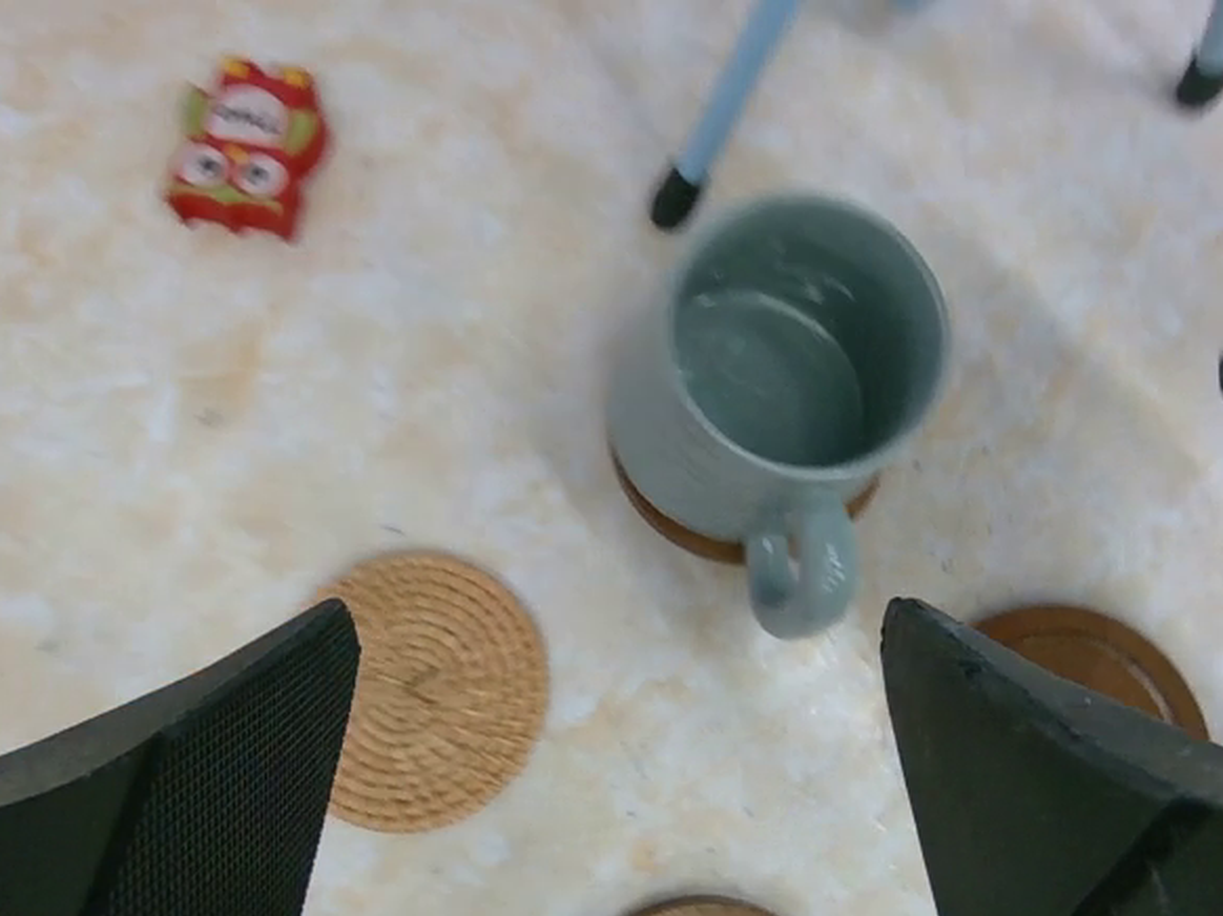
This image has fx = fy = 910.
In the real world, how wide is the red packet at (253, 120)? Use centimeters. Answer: Roughly 5.4 cm.
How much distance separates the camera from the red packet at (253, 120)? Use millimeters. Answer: The camera is 363 mm from the red packet at (253, 120).
